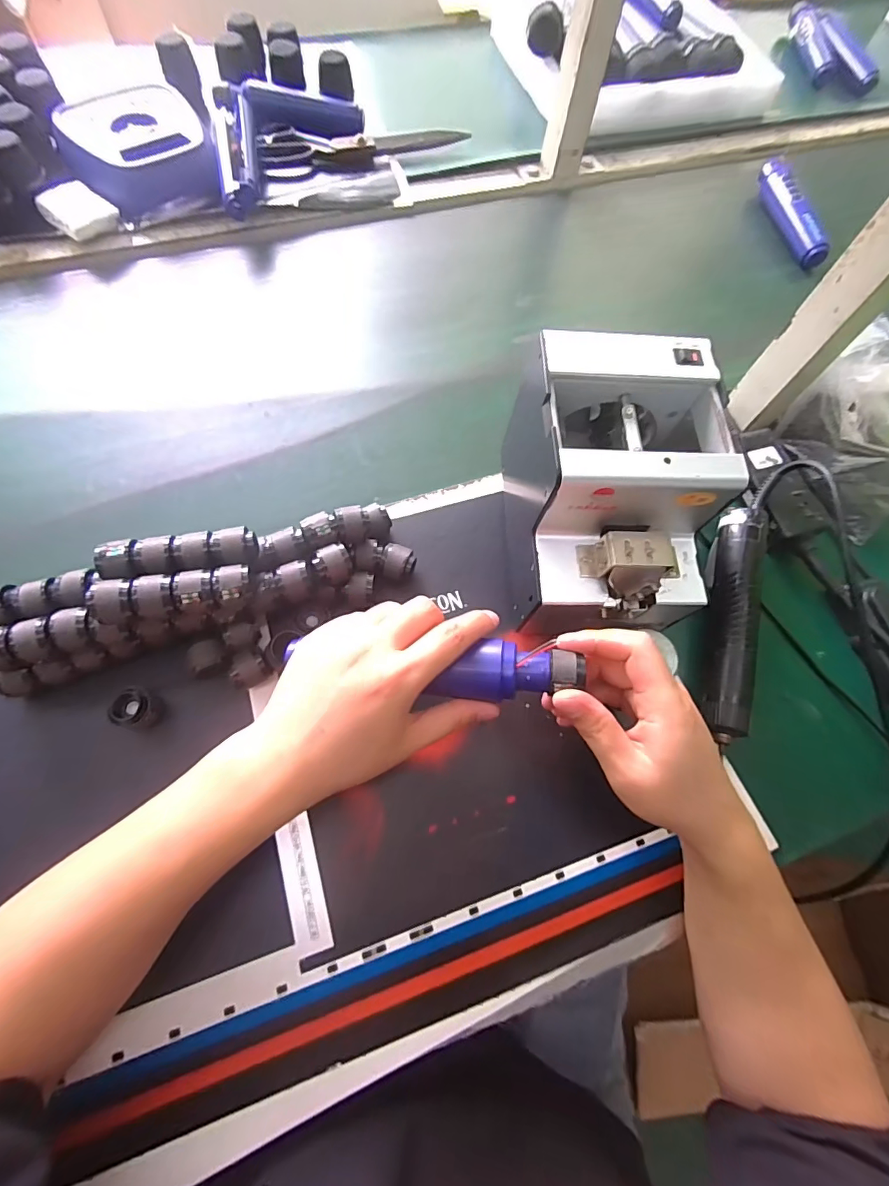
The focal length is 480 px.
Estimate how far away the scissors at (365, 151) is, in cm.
61.6
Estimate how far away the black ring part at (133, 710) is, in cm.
34.8
